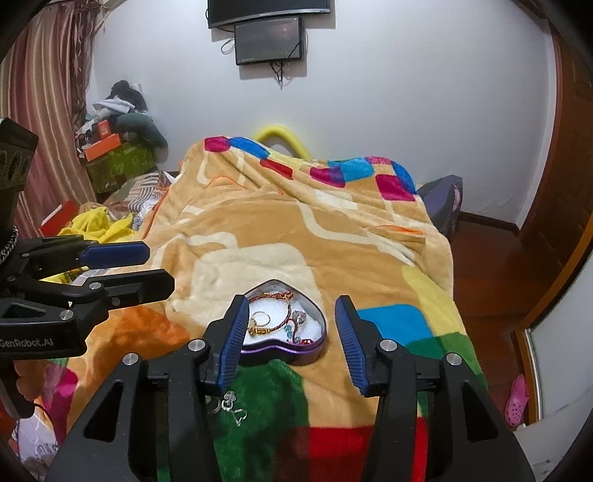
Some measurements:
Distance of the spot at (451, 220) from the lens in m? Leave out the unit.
1.088
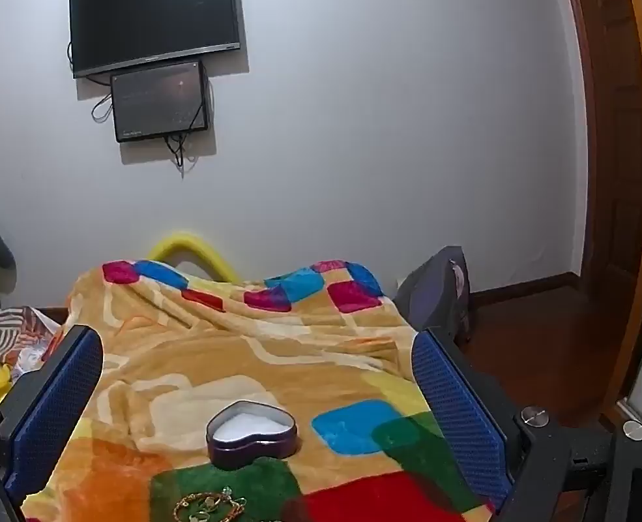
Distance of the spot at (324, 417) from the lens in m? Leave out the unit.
0.480
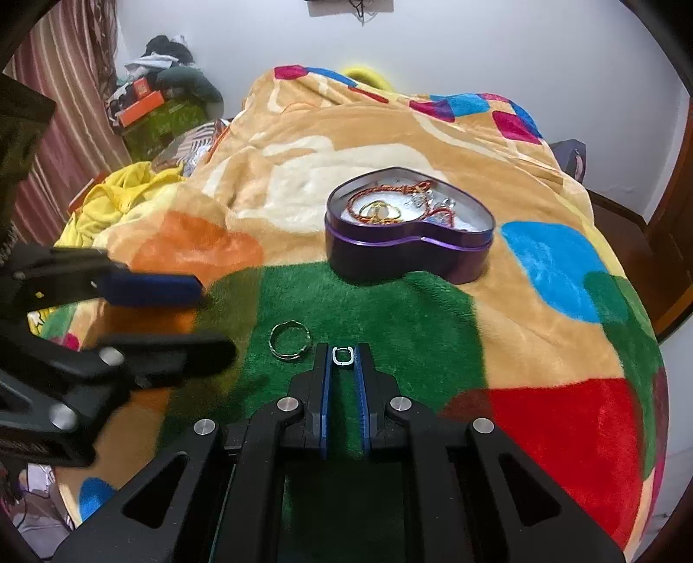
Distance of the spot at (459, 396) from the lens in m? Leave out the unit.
0.101
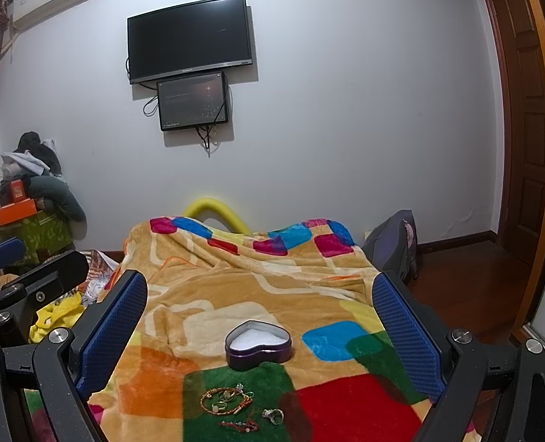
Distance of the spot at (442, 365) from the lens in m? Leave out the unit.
0.069
